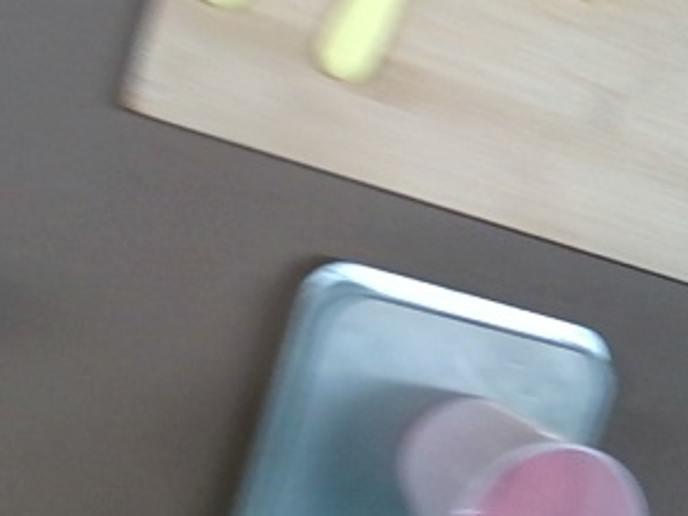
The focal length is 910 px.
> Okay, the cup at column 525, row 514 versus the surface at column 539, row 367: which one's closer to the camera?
cup at column 525, row 514
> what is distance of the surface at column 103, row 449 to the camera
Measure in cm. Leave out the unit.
40.2
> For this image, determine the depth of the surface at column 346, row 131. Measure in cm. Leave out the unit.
38.5
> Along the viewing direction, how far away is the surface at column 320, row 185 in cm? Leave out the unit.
40.0
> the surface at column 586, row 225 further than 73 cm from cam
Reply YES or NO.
NO
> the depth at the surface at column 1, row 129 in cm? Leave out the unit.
37.0
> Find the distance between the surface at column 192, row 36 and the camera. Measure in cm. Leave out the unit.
36.4
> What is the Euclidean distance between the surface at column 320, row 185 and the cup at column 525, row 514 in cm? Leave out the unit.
16.6
